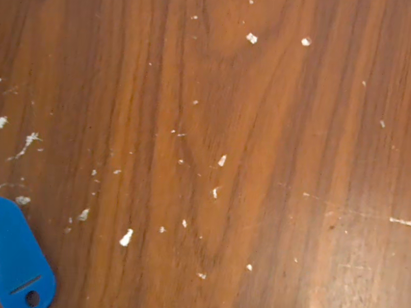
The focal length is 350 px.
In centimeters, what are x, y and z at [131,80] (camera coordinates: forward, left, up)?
(16.2, 3.2, 2.9)

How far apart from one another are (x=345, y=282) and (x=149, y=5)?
0.473 ft

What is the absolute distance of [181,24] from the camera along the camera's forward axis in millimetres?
168

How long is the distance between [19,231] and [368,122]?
155mm

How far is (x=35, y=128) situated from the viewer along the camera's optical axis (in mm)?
157

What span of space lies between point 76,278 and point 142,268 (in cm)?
2.6

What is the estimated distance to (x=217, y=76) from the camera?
16.1 cm

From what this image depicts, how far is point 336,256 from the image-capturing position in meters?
0.141

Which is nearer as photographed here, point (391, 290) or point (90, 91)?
point (391, 290)

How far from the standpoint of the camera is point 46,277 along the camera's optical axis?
139 mm

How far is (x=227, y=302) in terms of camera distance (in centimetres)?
13.7

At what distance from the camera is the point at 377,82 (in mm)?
160

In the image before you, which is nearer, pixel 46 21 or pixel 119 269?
pixel 119 269

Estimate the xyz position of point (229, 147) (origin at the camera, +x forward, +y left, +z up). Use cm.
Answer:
(15.3, -1.1, 0.2)

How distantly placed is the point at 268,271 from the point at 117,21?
0.406 ft

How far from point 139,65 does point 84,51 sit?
2.5cm

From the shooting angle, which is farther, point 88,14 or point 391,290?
point 88,14

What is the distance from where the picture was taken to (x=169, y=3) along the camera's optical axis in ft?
0.559

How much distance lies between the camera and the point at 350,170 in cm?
15.0

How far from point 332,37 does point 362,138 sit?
0.153 feet

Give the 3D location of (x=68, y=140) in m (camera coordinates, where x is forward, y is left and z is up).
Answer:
(0.155, 0.058, 0.004)
